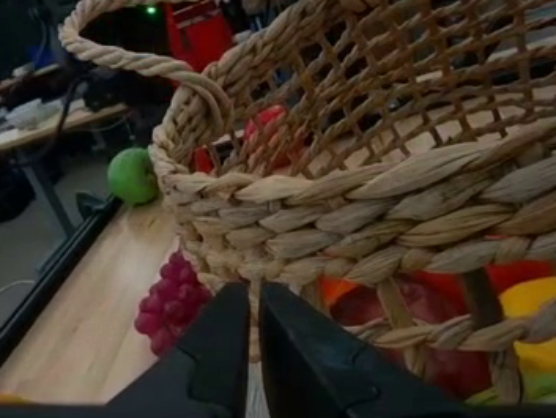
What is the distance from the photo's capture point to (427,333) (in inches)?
5.50

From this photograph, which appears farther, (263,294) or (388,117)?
(388,117)

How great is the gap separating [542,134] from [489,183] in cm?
1.4

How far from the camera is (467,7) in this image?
0.301m

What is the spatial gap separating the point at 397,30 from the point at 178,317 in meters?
0.265

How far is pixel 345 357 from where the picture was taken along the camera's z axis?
0.073 meters

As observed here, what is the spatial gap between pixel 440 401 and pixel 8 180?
14.373 ft

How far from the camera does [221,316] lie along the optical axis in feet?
0.278

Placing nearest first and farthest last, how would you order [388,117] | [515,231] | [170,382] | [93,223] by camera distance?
1. [170,382]
2. [515,231]
3. [388,117]
4. [93,223]

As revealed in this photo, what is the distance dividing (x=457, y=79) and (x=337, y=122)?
7.5 cm

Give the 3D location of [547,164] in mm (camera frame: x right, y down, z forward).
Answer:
(52, -9, 107)

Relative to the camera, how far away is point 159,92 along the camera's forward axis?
0.537m

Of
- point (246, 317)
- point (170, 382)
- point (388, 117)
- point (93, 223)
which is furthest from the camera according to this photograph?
point (93, 223)

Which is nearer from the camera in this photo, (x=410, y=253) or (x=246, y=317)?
(x=246, y=317)

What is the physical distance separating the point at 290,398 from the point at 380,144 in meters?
0.272

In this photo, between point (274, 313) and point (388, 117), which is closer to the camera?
point (274, 313)

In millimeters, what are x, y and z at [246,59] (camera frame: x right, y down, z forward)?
(-17, -76, 259)

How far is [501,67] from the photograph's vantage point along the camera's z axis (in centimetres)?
31.4

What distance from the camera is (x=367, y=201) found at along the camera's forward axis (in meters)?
0.124

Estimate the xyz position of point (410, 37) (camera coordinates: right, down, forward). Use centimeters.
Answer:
(7.6, -10.0, 31.1)

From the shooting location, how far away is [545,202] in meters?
0.111

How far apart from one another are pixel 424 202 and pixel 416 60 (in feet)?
0.738

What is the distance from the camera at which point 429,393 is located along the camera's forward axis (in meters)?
0.064
